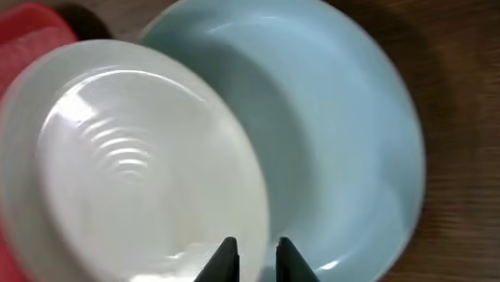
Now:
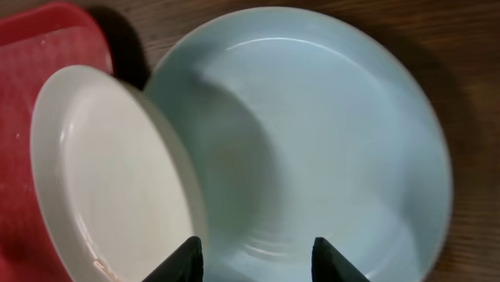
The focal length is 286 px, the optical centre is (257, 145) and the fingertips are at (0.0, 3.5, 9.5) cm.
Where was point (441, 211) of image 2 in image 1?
[416, 186]
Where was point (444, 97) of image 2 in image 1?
[415, 61]
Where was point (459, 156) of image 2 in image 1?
[436, 121]
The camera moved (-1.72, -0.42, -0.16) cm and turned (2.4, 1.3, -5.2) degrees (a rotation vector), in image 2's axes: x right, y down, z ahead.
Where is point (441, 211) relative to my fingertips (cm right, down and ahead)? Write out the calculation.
Same point in image 1: (416, 186)
Lens distortion: small
Without the rotation = (416, 186) rotated by (-2.4, -1.3, 5.2) degrees = (404, 212)
Disparity in x = 404 − 441 = -37 px
Pixels from centre = 404 − 257 = 147 px
Depth = (focal length × move right − pixels from centre × move ahead) ÷ disparity = (286 × (-1.72) − 147 × (-0.16)) ÷ (-37) = (-491.92 − (-23.52)) ÷ (-37) = -468.4 ÷ (-37) = 12.7 cm
Right of the camera = (x − centre x) × depth ÷ focal length = (441 − 257) × 12.7 ÷ 286 = 8.2 cm
Down from the camera = (y − centre y) × depth ÷ focal length = (211 − 145) × 12.7 ÷ 286 = 2.9 cm
From the fingertips = (right, down, depth) − fingertips = (8.2, 2.9, 12.7) − (0.0, 3.5, 9.5) = (8.2, -0.6, 3.2) cm
Would the fingertips close on that exact spot? no
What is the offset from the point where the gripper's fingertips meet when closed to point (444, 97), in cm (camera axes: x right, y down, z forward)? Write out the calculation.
Same point in image 1: (415, 61)
Lens distortion: small
Without the rotation = (415, 61) rotated by (-2.4, -1.3, 5.2) degrees = (411, 89)
Disparity in x = 411 − 444 = -33 px
Pixels from centre = 411 − 257 = 154 px
Depth = (focal length × move right − pixels from centre × move ahead) ÷ disparity = (286 × (-1.72) − 154 × (-0.16)) ÷ (-33) = (-491.92 − (-24.64)) ÷ (-33) = -467.28 ÷ (-33) = 14.2 cm
Right of the camera = (x − centre x) × depth ÷ focal length = (444 − 257) × 14.2 ÷ 286 = 9.3 cm
Down from the camera = (y − centre y) × depth ÷ focal length = (97 − 145) × 14.2 ÷ 286 = -2.4 cm
From the fingertips = (right, down, depth) − fingertips = (9.3, -2.4, 14.2) − (0.0, 3.5, 9.5) = (9.3, -5.9, 4.7) cm
Would the fingertips close on that exact spot? no
